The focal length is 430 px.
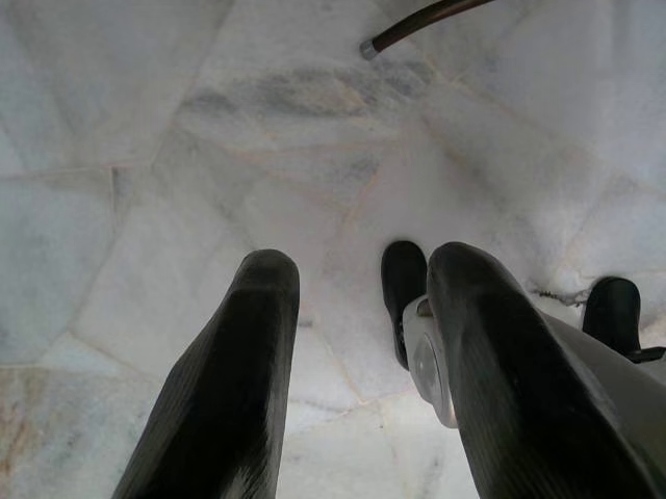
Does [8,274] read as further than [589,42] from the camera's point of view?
Yes

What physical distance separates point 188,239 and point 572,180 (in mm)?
588

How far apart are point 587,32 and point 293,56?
1.356 ft

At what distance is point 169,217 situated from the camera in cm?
65.6

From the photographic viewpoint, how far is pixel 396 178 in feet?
2.095

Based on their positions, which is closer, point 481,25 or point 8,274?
point 481,25

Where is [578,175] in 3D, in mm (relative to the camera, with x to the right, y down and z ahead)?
(360, -110, 629)

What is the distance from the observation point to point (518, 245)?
0.638 meters

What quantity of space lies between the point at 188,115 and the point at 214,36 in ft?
0.404

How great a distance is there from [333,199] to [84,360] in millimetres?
468

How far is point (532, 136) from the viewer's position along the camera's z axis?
62.9 centimetres

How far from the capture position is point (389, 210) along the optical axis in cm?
63.9

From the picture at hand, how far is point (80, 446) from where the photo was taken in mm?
673

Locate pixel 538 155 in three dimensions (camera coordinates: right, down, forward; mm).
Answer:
(301, -139, 631)

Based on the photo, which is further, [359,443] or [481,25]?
[359,443]

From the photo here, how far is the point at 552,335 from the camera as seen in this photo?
0.068 meters

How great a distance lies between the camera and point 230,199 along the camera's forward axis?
651 mm

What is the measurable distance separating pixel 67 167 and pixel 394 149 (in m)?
0.510

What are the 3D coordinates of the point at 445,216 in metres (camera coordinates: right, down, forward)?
(0.164, -0.048, 0.638)

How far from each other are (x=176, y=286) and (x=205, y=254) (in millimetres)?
69

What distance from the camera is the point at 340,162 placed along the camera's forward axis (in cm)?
64.1
